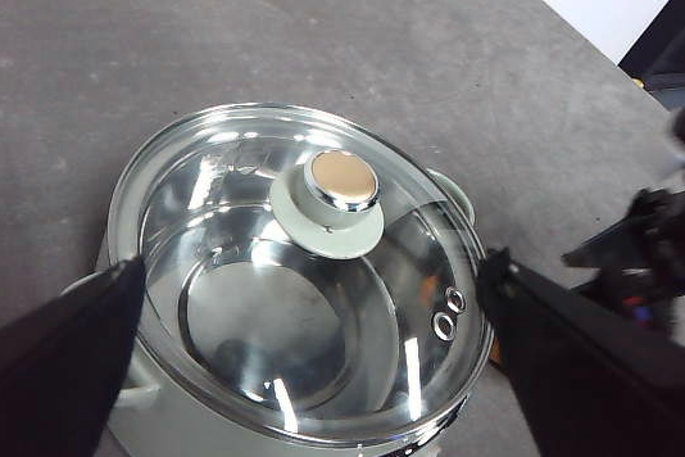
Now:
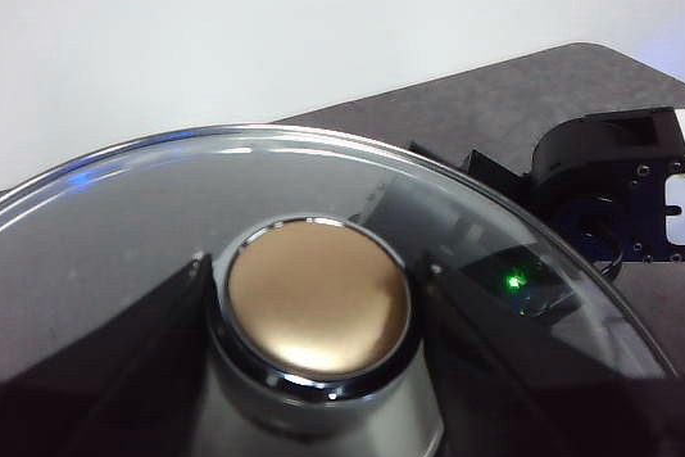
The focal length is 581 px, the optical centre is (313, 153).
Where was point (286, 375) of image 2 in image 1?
moved
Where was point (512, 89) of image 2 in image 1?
[447, 7]
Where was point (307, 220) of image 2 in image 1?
moved
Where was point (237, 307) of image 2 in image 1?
moved
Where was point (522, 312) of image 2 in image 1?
moved
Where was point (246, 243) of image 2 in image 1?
moved
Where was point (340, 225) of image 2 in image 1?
moved
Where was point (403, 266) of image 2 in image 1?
on the gripper
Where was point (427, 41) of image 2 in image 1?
out of view
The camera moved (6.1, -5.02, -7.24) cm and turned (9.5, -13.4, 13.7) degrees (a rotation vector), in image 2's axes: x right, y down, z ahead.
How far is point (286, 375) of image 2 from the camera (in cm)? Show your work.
In image 1: it moved, so can't triangulate
Estimated depth ~ 10.2 cm
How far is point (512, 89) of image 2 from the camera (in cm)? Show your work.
In image 1: (447, 7)
Lens distortion: small
With the camera's turn undone = (447, 7) rotated by (-9.5, 13.4, -13.7) degrees = (563, 53)
Shift in x = 563 - 512 = 51 px
Pixels from centre = 563 - 313 = 250 px
Depth = (focal length * move right - pixels from centre * move ahead) / shift = (581 * 6.1 - 250 * (-7.24)) / 51 = (3544.1 - (-1810)) / 51 = 5354.1 / 51 = 105.0 cm
